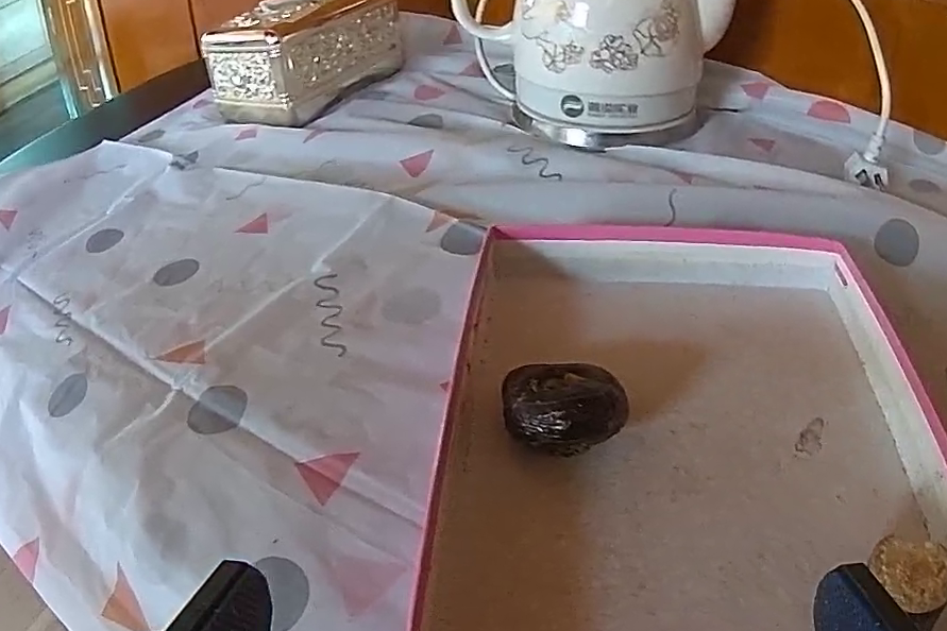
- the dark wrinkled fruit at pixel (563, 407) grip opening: 5 cm.
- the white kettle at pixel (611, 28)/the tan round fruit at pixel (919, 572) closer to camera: The tan round fruit.
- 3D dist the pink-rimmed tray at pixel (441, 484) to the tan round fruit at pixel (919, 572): 16 cm.
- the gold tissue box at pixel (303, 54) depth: 49 cm.
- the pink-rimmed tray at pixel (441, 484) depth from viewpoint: 21 cm.
